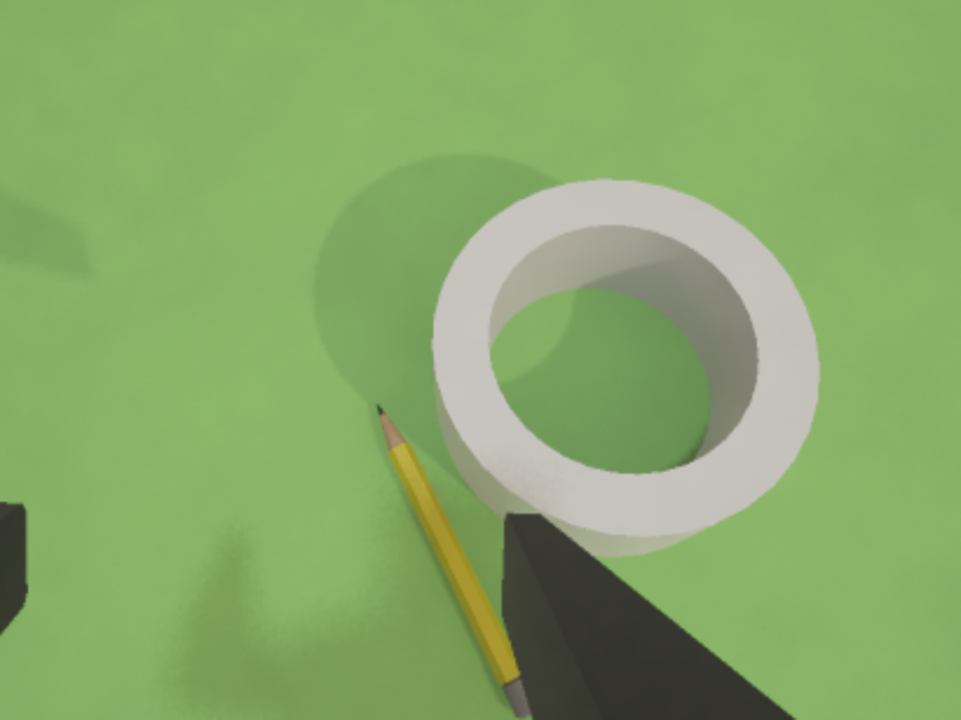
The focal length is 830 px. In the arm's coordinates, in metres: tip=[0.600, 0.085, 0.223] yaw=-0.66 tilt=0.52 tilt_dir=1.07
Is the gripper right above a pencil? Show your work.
Pencil: pixel (455, 566)
Going straight down, the gripper lands at: (363, 611)
Gap right in the picture ~ 0.029 m
Gap up in the picture ~ 0.013 m
Picture right, in the arm's axes = (cos(yaw), sin(yaw)) = (cos(-0.66), sin(-0.66)) = (0.790, -0.613)
Picture up, in the arm's axes = (-sin(yaw), cos(yaw)) = (0.613, 0.790)
Move = gap right * picture right + gap up * picture up = 0.029 * (0.790, -0.613) + 0.013 * (0.613, 0.790) = (0.031, -0.008) m
New position = tip + move = (0.600, 0.085) + (0.031, -0.008) = (0.631, 0.077) m
Length of the move = sqrt(0.031**2 + (-0.008)**2) = 0.032 m
Lined up (within 0.02 m)? 0.032 >= 0.02, so no
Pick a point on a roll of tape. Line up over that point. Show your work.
Roll of tape: pixel (680, 282)
Going straight down, the gripper lands at: (363, 611)
Gap right in the picture ~ 0.104 m
Gap up in the picture ~ 0.098 m
Picture right, in the arm's axes = (cos(yaw), sin(yaw)) = (cos(-0.66), sin(-0.66)) = (0.790, -0.613)
Picture up, in the arm's axes = (-sin(yaw), cos(yaw)) = (0.613, 0.790)
Move = gap right * picture right + gap up * picture up = 0.104 * (0.790, -0.613) + 0.098 * (0.613, 0.790) = (0.142, 0.014) m
New position = tip + move = (0.600, 0.085) + (0.142, 0.014) = (0.742, 0.099) m
Length of the move = sqrt(0.142**2 + 0.014**2) = 0.143 m
Lined up to begin with (within 0.02 m)? 0.143 >= 0.02, so no
